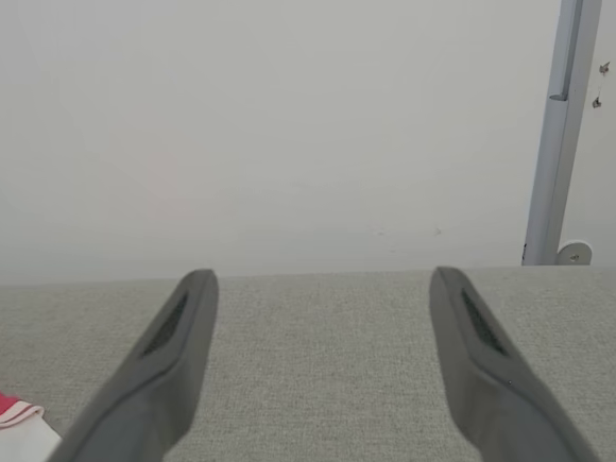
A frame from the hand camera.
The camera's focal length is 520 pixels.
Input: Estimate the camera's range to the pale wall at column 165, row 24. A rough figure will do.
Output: Approx. 19 inches.
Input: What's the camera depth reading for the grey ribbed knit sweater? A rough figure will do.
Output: I can't find the grey ribbed knit sweater in this picture.
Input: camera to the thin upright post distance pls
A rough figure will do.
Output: Approx. 22 inches.
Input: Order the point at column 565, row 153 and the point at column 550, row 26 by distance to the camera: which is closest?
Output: The point at column 550, row 26.
